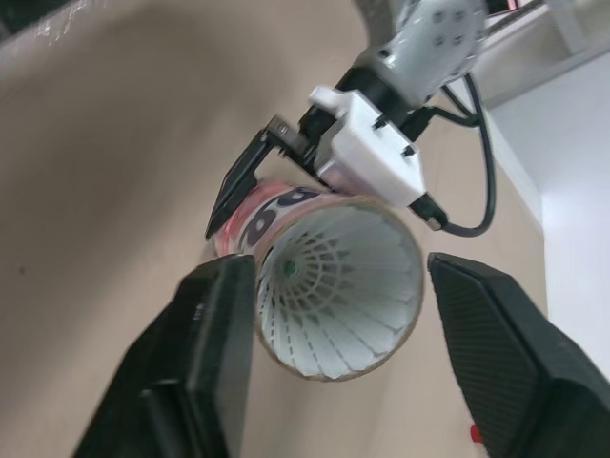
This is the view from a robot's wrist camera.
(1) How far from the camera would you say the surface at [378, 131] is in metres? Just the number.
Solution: 0.173
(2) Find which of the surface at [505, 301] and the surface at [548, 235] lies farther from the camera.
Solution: surface at [548, 235]
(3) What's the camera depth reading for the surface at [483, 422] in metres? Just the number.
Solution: 0.074
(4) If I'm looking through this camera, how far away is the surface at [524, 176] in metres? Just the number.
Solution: 0.819
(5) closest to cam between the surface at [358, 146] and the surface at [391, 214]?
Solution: surface at [391, 214]
